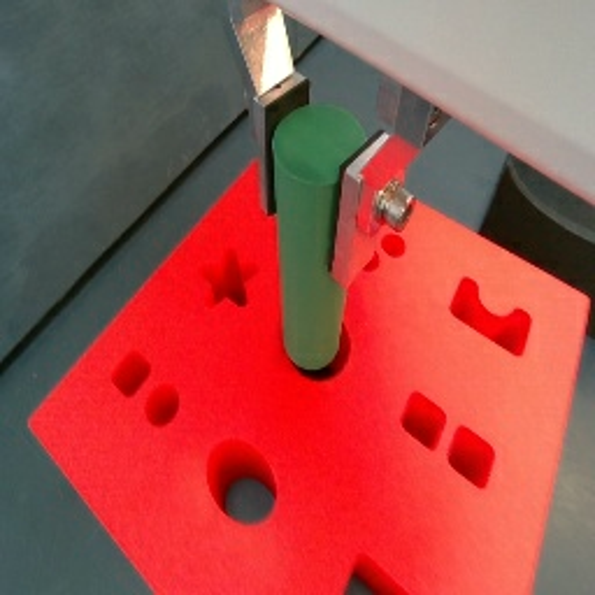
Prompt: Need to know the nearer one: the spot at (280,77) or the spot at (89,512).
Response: the spot at (280,77)

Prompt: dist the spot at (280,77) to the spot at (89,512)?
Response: 21.3 cm

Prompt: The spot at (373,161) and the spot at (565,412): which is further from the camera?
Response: the spot at (565,412)

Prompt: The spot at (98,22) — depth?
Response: 29.7 cm

